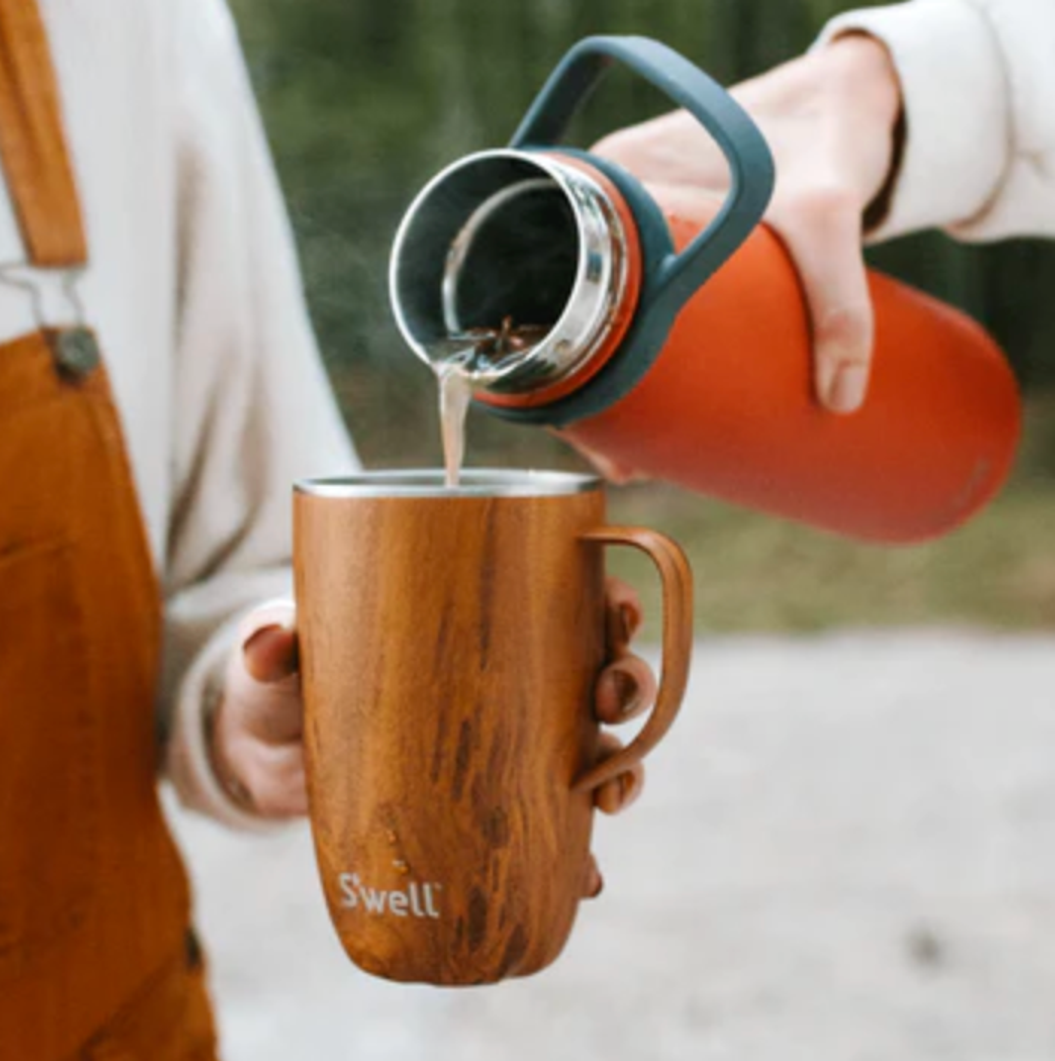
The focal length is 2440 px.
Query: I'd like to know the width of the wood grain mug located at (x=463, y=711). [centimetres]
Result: About 10.2 cm, judging by the image.
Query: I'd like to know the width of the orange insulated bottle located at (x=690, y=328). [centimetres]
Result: About 10.4 cm, judging by the image.
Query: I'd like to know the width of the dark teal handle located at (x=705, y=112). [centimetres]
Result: About 7.5 cm, judging by the image.
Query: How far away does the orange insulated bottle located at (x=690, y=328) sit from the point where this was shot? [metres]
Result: Roughly 0.757 m from the viewpoint.
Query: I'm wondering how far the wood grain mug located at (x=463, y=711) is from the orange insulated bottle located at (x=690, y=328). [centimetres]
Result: 15.4 cm or so.
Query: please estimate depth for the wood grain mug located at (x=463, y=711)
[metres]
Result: Around 0.677 m.
